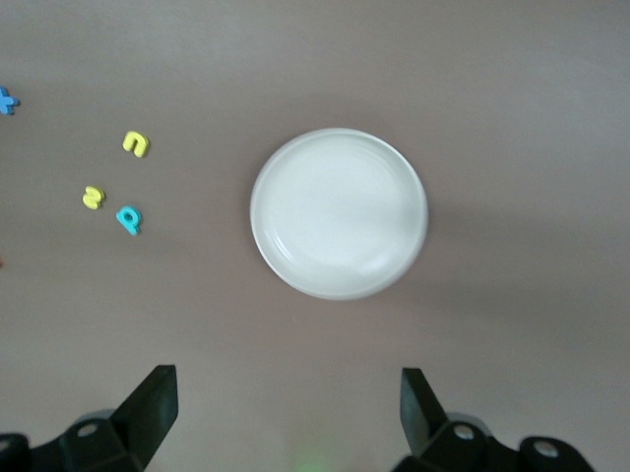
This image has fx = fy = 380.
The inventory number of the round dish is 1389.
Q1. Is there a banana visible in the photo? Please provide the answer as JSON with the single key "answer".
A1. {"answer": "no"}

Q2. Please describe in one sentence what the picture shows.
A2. The picture shows a round white plate on a plain greyish surface, with several small blue and yellow pieces to its left and two dark gripper parts at the bottom edge.

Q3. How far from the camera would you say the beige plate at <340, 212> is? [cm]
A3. It's roughly 45.1 centimeters from the lens.

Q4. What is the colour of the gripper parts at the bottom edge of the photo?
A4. Black

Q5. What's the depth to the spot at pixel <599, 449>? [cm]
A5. About 54.7 centimeters.

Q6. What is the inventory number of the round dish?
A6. 1389

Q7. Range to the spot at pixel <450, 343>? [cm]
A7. It's 50.5 centimeters away.

